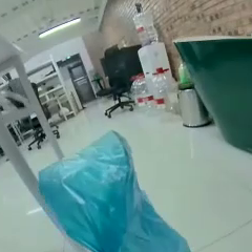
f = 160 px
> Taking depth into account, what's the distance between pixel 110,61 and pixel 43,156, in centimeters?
Roughly 198.8 centimeters
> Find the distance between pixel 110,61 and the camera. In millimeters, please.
Roughly 2877 millimeters
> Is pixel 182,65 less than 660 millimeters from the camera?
Nope
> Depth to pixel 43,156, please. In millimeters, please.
Roughly 1881 millimeters
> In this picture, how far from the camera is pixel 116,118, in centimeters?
Roughly 248.3 centimeters
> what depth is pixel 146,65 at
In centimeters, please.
Roughly 218.1 centimeters
